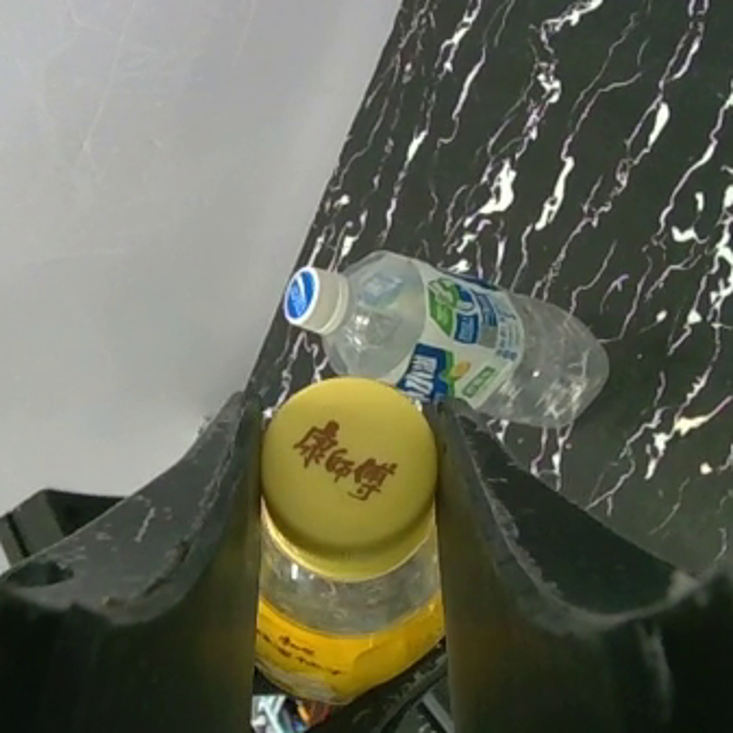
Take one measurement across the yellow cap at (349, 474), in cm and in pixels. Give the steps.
True size ≈ 3.2 cm
Opposite edges: (349, 379), (349, 579)
Size in pixels = 579 - 379 = 200 px
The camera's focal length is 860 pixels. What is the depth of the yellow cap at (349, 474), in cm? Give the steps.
Depth = focal length · true size / size in pixels = 860 · 3.2 / 200 = 13.8 cm
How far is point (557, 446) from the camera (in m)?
0.522
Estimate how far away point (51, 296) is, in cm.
77.7
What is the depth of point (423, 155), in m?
0.705
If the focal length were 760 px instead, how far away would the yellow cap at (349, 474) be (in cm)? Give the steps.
Depth = focal length · true size / size in pixels = 760 · 3.2 / 200 = 12.2 cm
